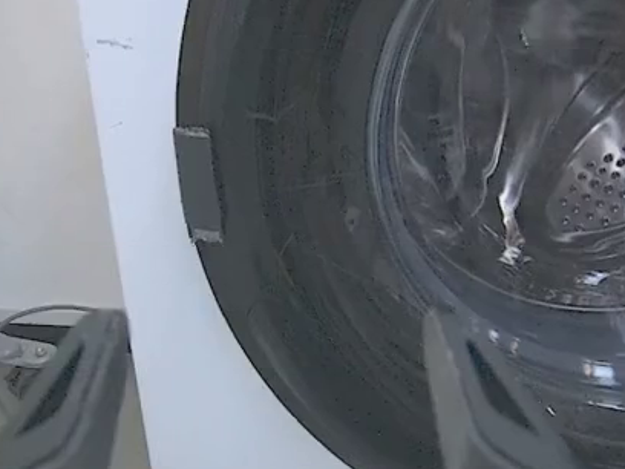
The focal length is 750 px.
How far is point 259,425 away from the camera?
0.496 meters

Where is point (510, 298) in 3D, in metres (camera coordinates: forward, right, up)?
(0.471, 0.123, -0.040)

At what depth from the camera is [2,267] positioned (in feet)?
3.745

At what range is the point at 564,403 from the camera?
1.457 feet

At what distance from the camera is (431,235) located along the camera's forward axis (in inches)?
18.09

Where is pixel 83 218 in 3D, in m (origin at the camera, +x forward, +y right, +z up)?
(1.092, -0.335, 0.023)

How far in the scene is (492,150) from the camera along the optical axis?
1.457 ft

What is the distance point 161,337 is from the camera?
0.479m

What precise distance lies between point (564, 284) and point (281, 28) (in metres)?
0.235

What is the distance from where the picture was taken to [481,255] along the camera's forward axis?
0.466 m

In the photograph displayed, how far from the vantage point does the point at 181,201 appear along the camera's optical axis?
403 mm

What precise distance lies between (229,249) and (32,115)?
731mm

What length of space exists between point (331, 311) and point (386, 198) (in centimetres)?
7.4

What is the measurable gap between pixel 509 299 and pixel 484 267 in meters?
0.026

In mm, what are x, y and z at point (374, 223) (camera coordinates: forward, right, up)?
(442, 36, 6)

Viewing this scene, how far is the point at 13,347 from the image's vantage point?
1.114 m

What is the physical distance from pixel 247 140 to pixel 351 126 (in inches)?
2.34
